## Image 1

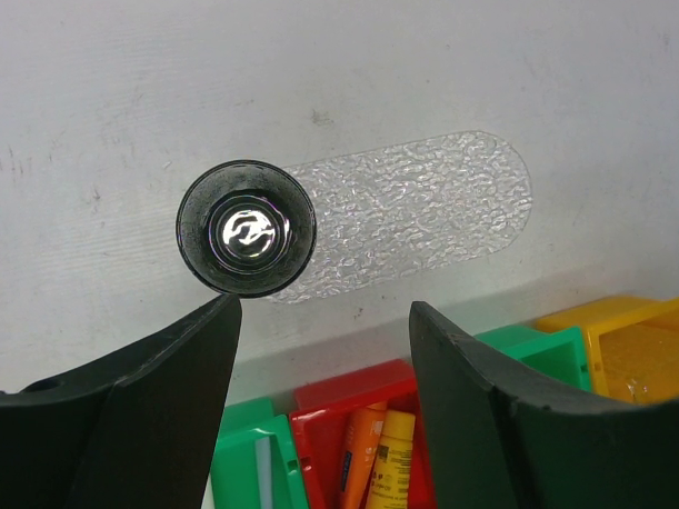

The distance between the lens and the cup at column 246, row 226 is 34.2 centimetres.
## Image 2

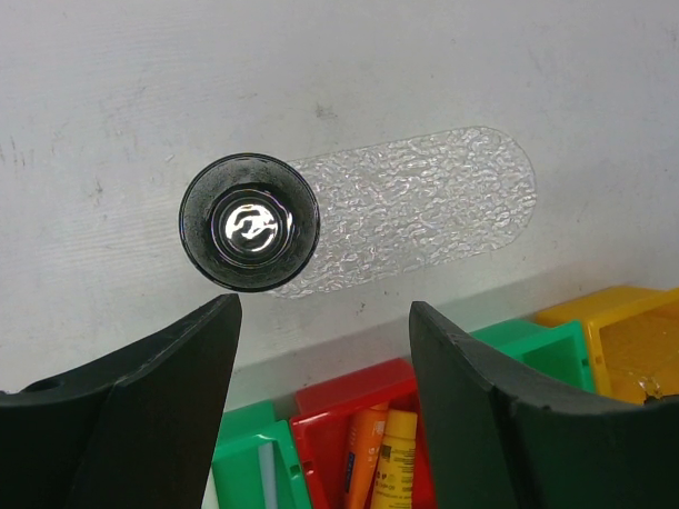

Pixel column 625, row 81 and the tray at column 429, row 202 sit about 24.8 centimetres from each other.
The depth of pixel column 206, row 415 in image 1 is 11.5 centimetres.
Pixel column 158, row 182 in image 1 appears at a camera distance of 35.4 centimetres.
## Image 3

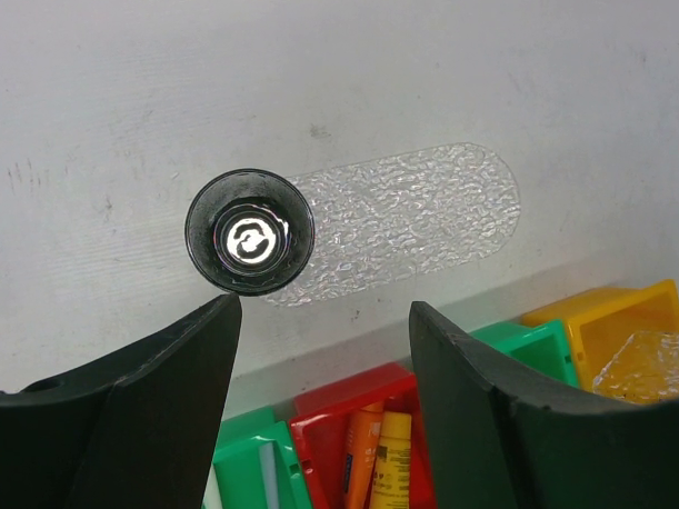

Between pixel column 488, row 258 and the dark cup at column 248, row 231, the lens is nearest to the dark cup at column 248, row 231.
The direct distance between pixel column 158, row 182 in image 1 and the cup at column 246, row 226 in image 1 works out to 8.4 centimetres.
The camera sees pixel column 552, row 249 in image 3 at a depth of 45.6 centimetres.
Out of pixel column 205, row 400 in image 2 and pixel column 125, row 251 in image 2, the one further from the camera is pixel column 125, row 251 in image 2.
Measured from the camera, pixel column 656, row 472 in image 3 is 3.8 centimetres away.
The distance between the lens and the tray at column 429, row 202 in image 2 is 40.0 centimetres.
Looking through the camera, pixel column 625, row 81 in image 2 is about 44.1 centimetres away.
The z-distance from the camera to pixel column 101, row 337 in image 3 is 36.4 centimetres.
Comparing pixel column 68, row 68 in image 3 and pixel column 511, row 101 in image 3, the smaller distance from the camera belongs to pixel column 68, row 68 in image 3.
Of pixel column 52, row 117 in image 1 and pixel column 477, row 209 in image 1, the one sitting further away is pixel column 477, row 209 in image 1.
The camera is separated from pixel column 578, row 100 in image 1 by 43.6 centimetres.
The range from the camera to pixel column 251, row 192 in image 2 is 32.0 centimetres.
